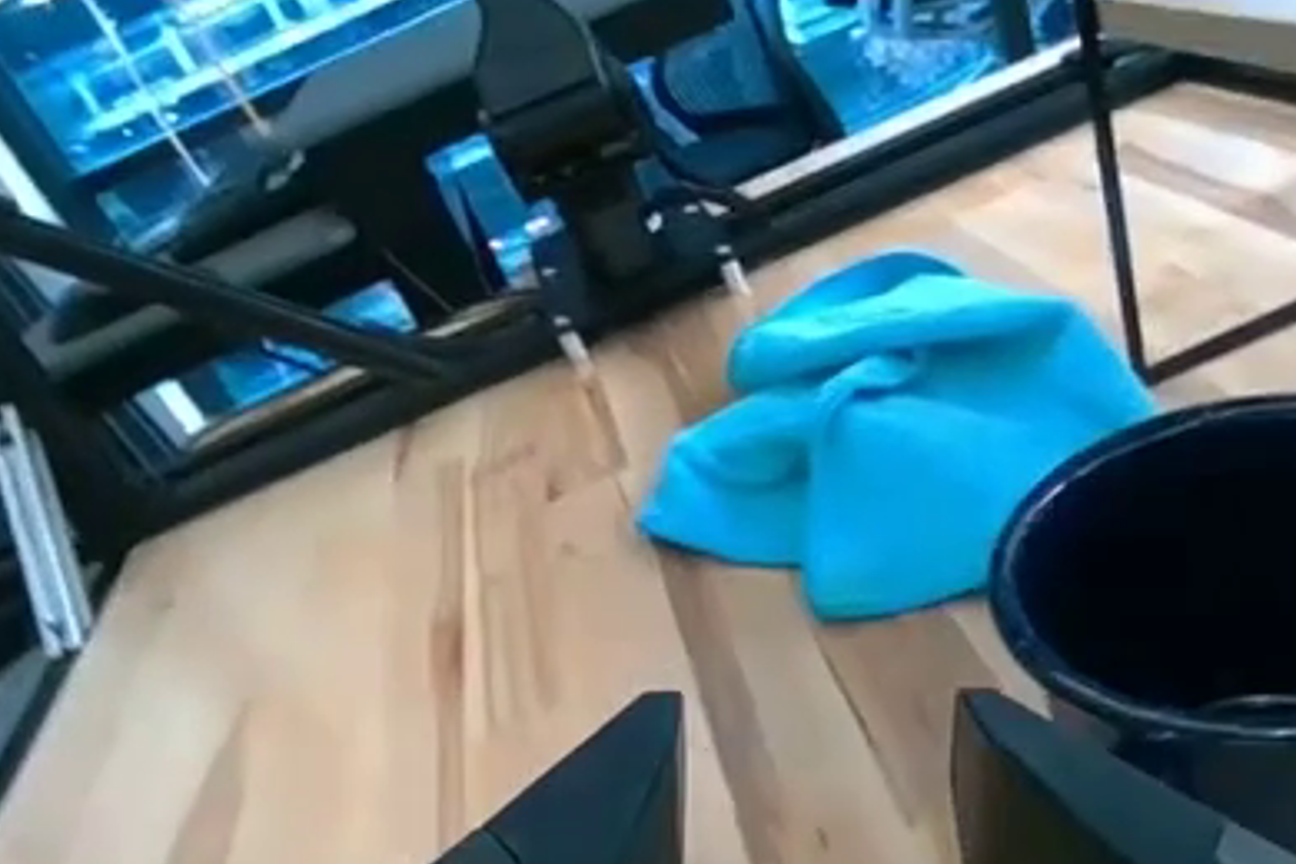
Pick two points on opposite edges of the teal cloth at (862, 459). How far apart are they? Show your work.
True size: about 15.3 cm
Endpoints: (763, 563), (1021, 294)
Apparent size = sqrt((1021 - 763)^2 + (563 - 294)^2) = 373 px
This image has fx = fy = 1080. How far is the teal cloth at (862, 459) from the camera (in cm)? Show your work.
Depth = focal length * true size / apparent size = 1080 * 15.3 / 373 = 44.3 cm
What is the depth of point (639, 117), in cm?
61.9
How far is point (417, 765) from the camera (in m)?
0.399
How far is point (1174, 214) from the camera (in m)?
0.541
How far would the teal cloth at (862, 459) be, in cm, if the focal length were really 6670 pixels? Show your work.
Depth = focal length * true size / apparent size = 6670 * 15.3 / 373 = 273.6 cm
